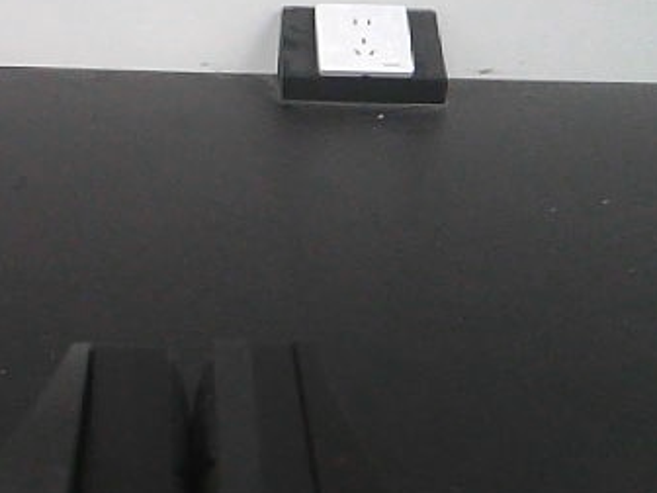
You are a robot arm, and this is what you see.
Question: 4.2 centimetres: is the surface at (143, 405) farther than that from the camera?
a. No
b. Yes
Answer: b

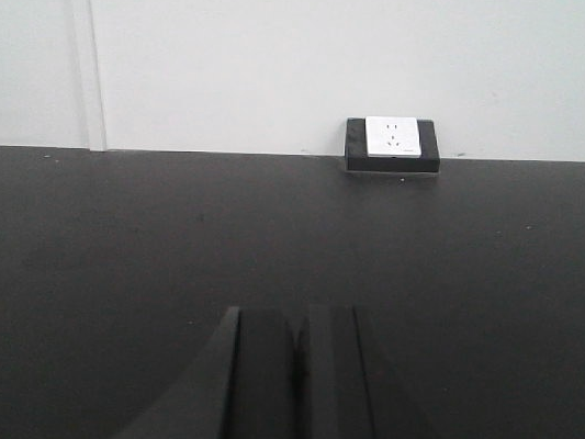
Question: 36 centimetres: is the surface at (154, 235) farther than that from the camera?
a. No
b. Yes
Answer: b

